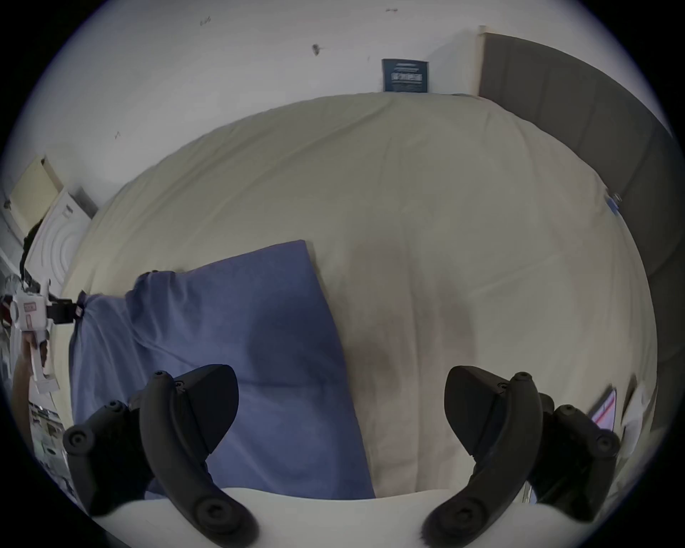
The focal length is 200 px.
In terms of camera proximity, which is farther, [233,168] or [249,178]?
[233,168]

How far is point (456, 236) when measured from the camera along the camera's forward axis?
0.530ft

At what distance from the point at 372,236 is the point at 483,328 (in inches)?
4.73

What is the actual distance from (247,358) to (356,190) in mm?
185

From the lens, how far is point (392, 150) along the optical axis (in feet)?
0.755

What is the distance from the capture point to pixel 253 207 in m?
0.208

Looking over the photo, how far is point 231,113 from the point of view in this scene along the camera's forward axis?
1.804 ft

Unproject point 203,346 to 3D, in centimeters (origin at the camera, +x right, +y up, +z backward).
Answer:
(-12.0, -6.2, -14.0)

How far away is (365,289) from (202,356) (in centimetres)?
15.0

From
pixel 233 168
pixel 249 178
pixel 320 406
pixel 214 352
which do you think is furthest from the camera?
pixel 233 168

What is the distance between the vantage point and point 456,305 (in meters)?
0.136

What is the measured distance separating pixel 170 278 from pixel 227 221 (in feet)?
0.305

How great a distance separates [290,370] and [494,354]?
0.506 ft

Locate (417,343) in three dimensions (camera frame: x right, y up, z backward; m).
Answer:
(0.051, -0.048, -0.128)

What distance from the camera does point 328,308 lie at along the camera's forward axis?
0.486 ft

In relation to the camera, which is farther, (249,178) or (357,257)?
(249,178)

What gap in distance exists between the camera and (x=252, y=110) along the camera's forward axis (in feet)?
1.844

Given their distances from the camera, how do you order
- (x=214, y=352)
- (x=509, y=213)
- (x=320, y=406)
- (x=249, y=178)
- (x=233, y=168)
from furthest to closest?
(x=233, y=168) → (x=249, y=178) → (x=509, y=213) → (x=214, y=352) → (x=320, y=406)

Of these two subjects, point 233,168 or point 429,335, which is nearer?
point 429,335

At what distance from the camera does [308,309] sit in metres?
0.148

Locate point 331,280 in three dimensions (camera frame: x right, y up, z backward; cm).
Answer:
(-0.9, -0.5, -15.6)

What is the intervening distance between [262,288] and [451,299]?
0.149 meters

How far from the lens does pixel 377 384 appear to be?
0.120 meters
